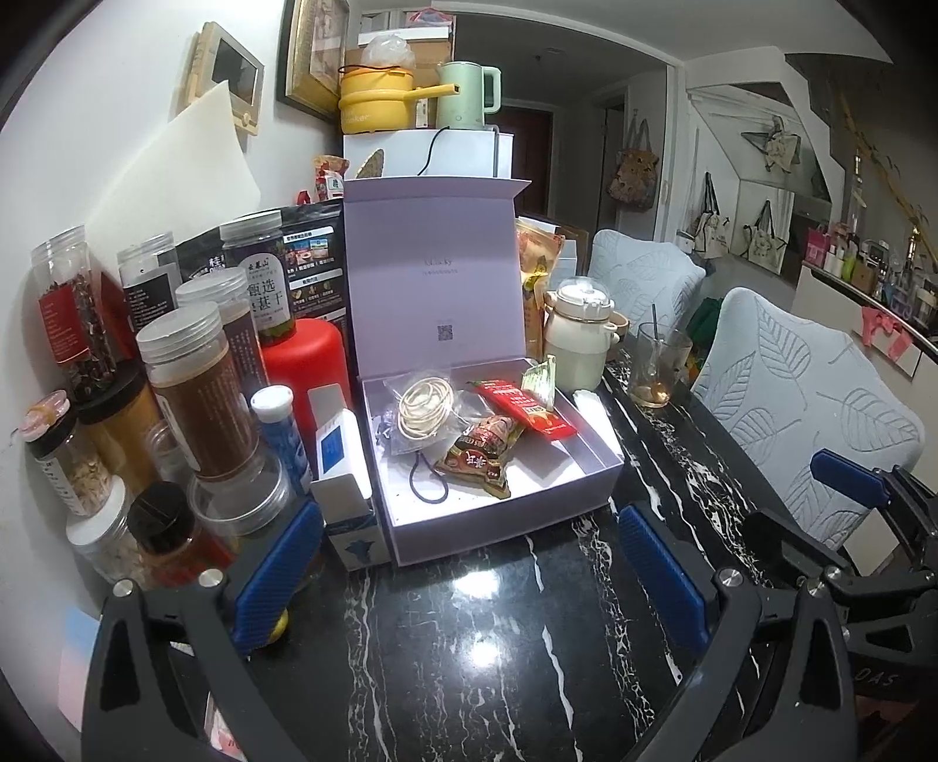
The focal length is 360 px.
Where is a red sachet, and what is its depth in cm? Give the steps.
Position in the image: (503, 395)
Opposite edges: (482, 381), (569, 436)
Span in the image = sqrt((569 - 482)**2 + (436 - 381)**2) = 103 px
Physical span ~ 12.0 cm
Depth = focal length * physical span / span in the image = 360 * 12.0 / 103 = 41.9 cm
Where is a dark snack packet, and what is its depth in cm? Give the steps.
Position in the image: (476, 456)
Opposite edges: (472, 481), (502, 415)
Span in the image = sqrt((502 - 472)**2 + (481 - 415)**2) = 72 px
Physical span ~ 7.4 cm
Depth = focal length * physical span / span in the image = 360 * 7.4 / 72 = 37.0 cm
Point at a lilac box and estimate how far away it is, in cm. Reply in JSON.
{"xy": [431, 247], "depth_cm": 41.6}
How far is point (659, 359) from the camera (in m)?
0.454
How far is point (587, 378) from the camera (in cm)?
49.1
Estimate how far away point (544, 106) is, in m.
2.811
